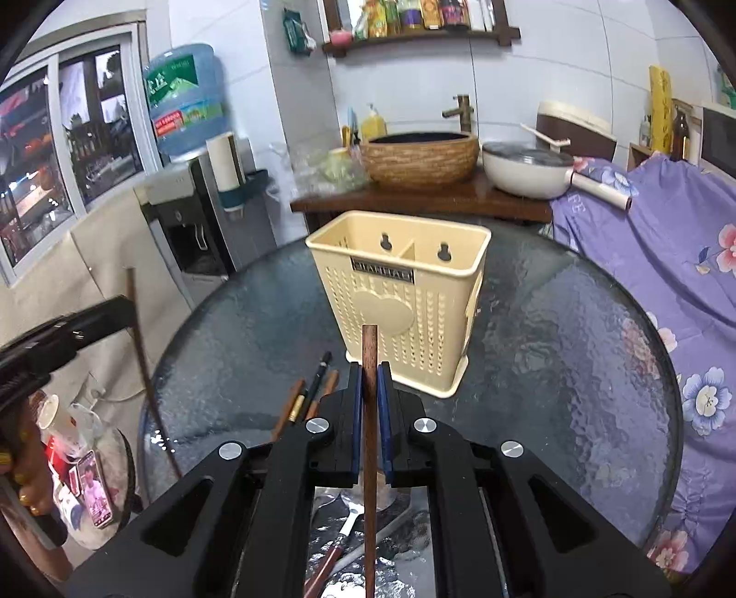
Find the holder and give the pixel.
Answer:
(405, 303)

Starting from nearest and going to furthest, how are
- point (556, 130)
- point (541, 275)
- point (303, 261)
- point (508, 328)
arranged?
point (508, 328), point (541, 275), point (303, 261), point (556, 130)

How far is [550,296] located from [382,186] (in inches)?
24.82

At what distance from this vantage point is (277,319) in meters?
0.408

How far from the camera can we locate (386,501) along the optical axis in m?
0.193

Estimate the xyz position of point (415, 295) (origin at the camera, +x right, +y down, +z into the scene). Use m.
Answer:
(0.035, -0.002, 0.204)

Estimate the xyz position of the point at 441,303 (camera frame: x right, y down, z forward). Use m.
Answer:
(0.053, 0.004, 0.196)

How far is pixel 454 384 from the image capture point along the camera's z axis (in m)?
0.274

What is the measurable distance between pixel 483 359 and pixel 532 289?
0.164m

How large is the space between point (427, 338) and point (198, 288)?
103.5cm

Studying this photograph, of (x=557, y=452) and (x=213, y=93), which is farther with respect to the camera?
(x=213, y=93)

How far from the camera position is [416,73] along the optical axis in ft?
2.740

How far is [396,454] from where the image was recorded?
0.071 m

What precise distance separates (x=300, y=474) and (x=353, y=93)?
1277 millimetres

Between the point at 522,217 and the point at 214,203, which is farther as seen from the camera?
the point at 214,203

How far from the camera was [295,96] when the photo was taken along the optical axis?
77.7 centimetres

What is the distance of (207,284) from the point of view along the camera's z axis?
92.9cm

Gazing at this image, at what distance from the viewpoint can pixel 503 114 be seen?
82.5 cm

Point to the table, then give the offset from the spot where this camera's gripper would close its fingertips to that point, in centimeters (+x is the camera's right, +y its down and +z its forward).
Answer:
[575,359], offset (25.0, 3.8, 13.9)
